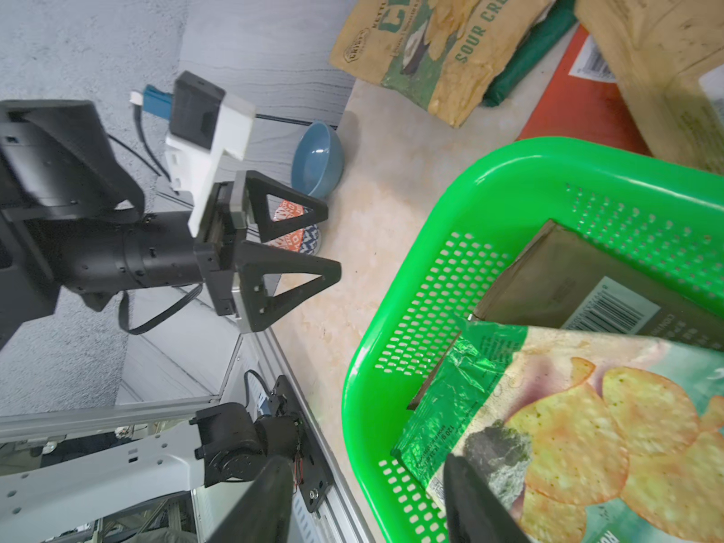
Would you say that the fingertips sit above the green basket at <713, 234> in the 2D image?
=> no
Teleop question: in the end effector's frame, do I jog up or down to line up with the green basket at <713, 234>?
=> up
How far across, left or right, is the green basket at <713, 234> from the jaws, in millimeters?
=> 153mm to the right
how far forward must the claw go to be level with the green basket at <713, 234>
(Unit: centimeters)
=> 7.0cm
